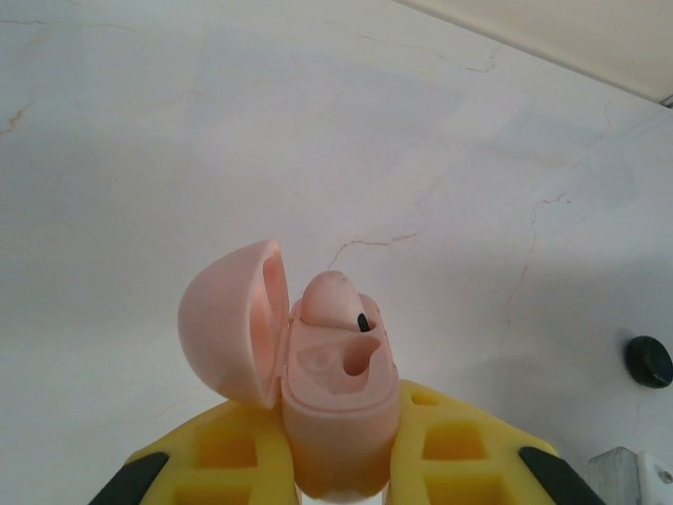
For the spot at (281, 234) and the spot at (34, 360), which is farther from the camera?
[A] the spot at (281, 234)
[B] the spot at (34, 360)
A
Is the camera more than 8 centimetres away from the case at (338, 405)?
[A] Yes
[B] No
B
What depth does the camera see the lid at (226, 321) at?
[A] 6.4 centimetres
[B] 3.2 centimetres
A
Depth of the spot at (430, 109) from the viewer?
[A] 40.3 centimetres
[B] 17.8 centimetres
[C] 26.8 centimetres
A
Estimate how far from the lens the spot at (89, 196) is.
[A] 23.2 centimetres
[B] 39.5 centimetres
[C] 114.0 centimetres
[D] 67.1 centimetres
A
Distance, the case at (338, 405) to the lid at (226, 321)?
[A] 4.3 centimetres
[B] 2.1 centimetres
B
